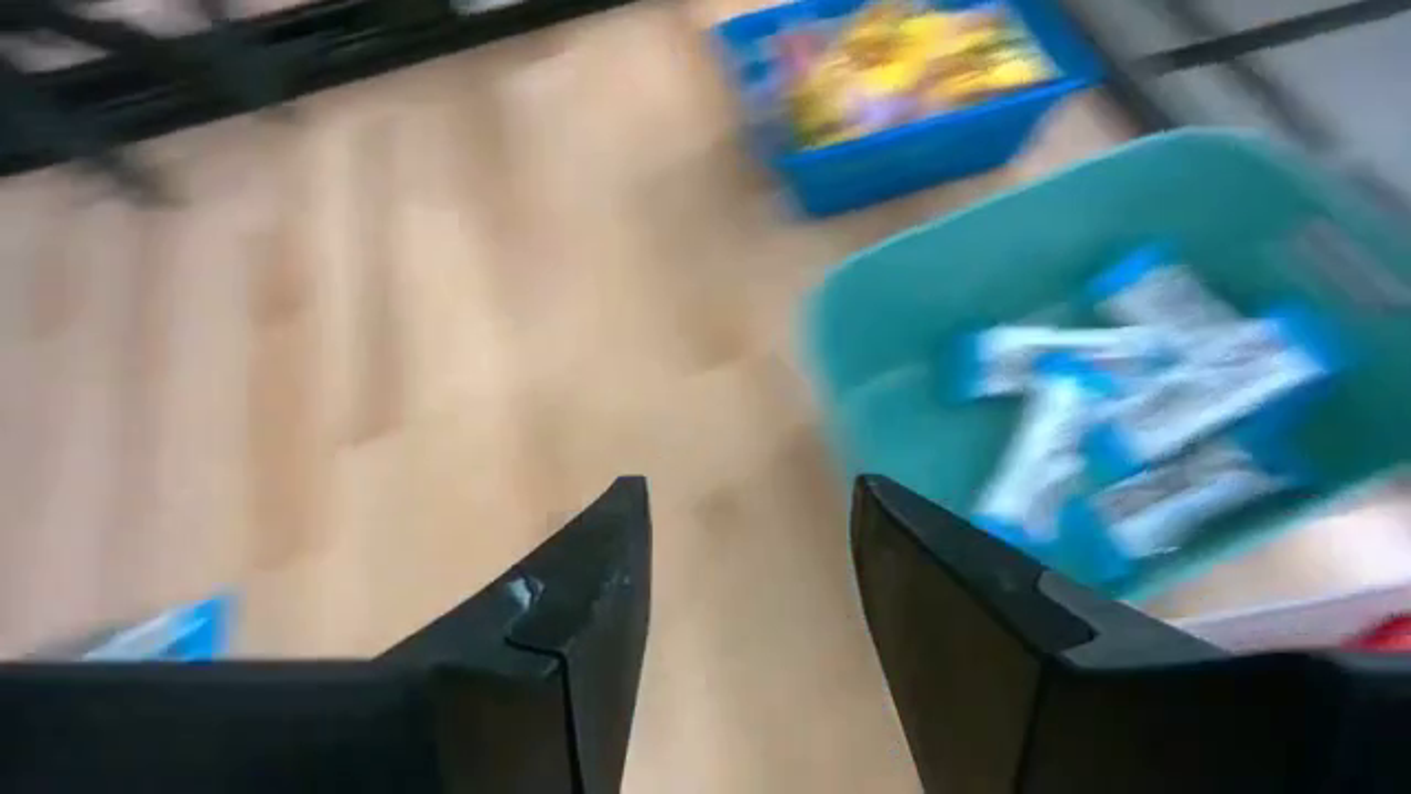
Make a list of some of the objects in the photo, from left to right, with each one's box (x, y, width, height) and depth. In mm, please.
1. white blue snack bar: [77, 596, 154, 66]; 293 mm
2. blue plastic bin: [717, 0, 383, 216]; 345 mm
3. teal plastic bin: [805, 130, 606, 470]; 281 mm
4. white blue snack bar: [959, 326, 203, 73]; 304 mm
5. white blue snack bar: [972, 353, 139, 196]; 277 mm
6. white blue snack bar: [1063, 439, 244, 143]; 268 mm
7. white blue snack bar: [1085, 304, 253, 168]; 275 mm
8. white blue snack bar: [1087, 243, 156, 108]; 308 mm

